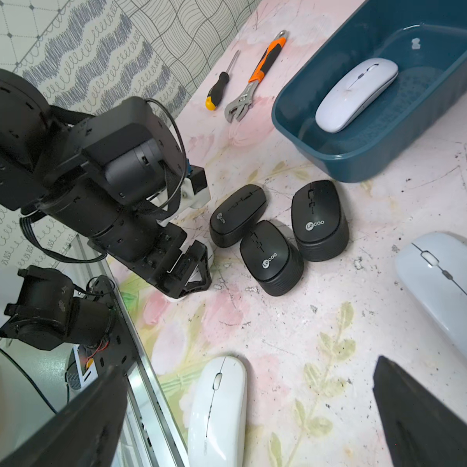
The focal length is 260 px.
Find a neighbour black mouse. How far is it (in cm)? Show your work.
Position in the image: (239, 211)
Edges: (212, 239), (262, 190)
Size in pixels = √((262 - 212)² + (239 - 190)²) = 70 px
Real size ≈ 9.5 cm
Distance from the camera = focal length · real size / size in pixels = 260 · 9.5 / 70 = 35.3 cm
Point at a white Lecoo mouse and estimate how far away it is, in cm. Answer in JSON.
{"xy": [369, 78], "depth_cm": 32.7}
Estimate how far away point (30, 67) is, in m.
0.47
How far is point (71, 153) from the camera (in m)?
0.20
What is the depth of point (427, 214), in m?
0.26
